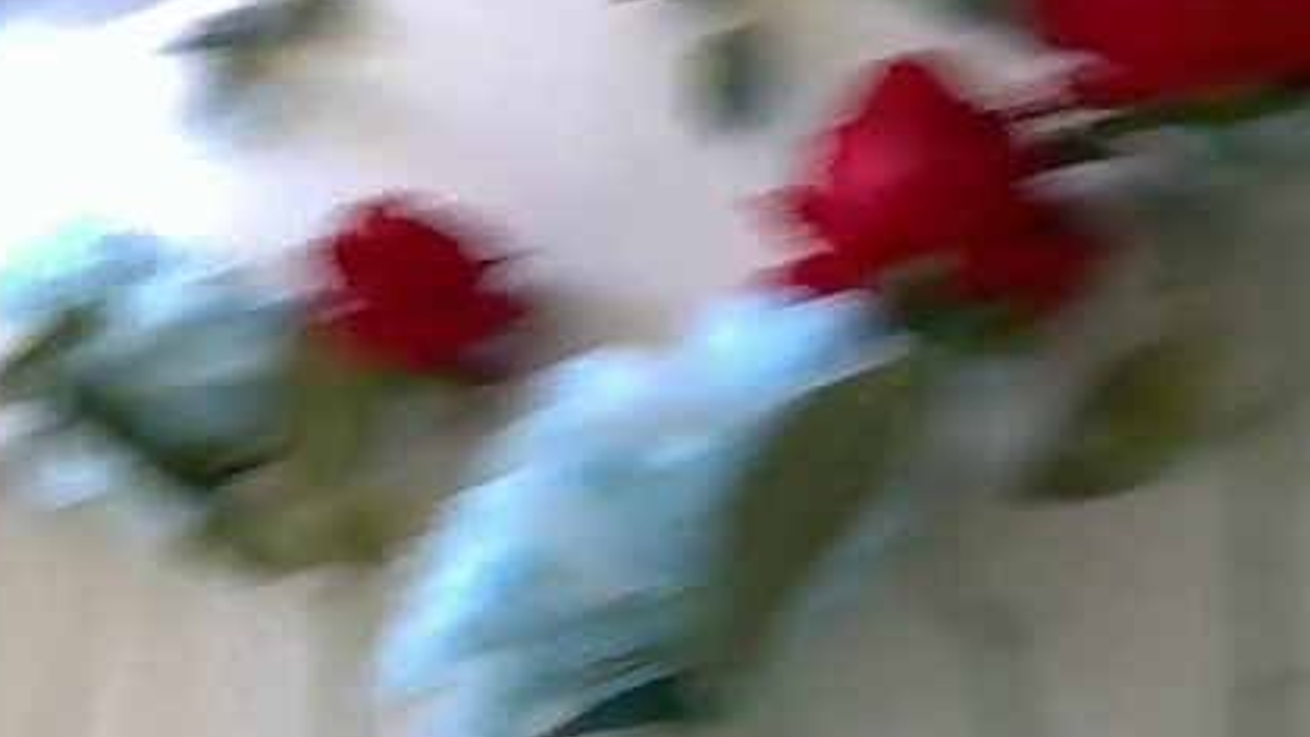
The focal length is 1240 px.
**A person faces the camera. To push the leaf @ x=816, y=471 toward the red flower @ x=387, y=283, which way should they slide it, their left or right?**
right

**Setting something down next to the red flower @ x=387, y=283 but not between the leaf and the red flower @ x=387, y=283, which side of the red flower @ x=387, y=283 should it go, right or left?**
left

